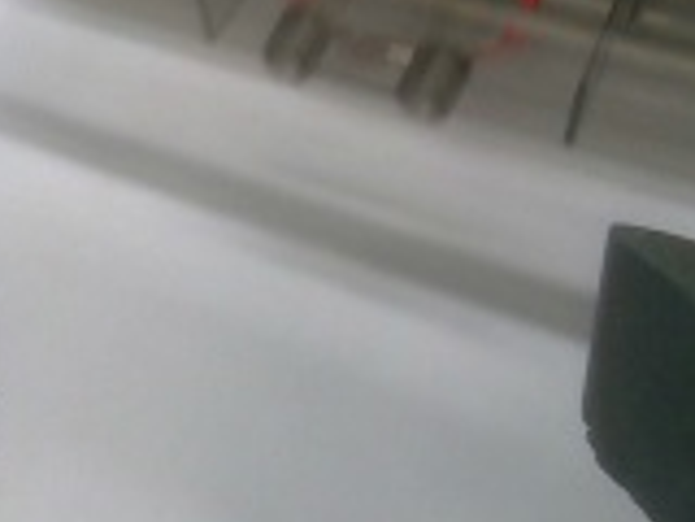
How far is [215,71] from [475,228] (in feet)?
0.246

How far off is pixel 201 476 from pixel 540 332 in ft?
0.234

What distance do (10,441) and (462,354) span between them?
0.091m

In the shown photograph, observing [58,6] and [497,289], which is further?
[58,6]

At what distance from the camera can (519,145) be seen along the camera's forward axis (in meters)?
0.216

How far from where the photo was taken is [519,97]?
6.48 inches

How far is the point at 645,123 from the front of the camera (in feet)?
0.522

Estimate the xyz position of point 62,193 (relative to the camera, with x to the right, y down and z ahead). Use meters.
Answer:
(-0.066, -0.016, 0.212)

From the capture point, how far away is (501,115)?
0.558 feet

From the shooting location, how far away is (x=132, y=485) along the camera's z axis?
0.179 m

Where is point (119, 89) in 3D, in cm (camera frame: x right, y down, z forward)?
(-5.7, -4.3, 22.8)

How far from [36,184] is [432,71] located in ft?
0.336

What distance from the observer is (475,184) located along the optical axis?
0.691ft

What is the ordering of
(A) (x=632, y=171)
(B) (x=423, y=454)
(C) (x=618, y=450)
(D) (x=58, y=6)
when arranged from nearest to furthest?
(C) (x=618, y=450), (B) (x=423, y=454), (A) (x=632, y=171), (D) (x=58, y=6)

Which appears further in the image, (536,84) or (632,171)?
(632,171)

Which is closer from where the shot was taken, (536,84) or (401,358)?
(536,84)

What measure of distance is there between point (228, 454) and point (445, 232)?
0.065m

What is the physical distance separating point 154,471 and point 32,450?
2.5 centimetres

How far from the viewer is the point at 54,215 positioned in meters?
0.210

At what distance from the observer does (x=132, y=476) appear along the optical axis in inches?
7.07

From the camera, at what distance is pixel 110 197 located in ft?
0.694

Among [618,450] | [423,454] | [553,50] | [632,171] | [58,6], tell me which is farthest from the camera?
[58,6]

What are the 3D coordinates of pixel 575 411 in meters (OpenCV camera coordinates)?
(0.041, 0.028, 0.186)
